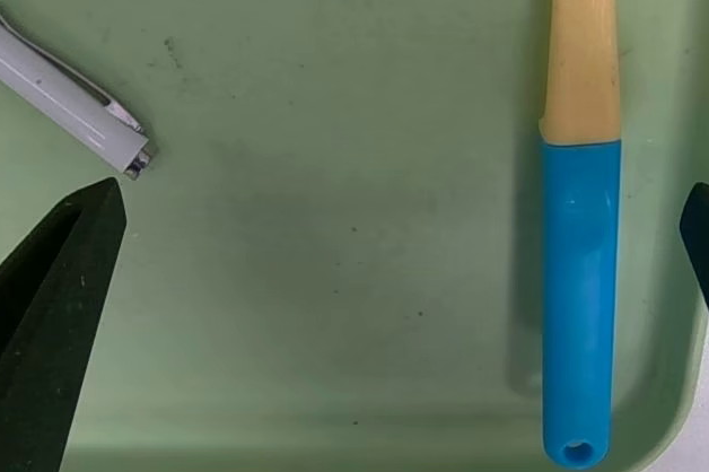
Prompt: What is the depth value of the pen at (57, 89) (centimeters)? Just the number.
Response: 14.8

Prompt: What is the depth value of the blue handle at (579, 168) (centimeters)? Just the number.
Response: 13.9

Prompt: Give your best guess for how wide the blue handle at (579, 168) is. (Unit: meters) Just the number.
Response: 0.014

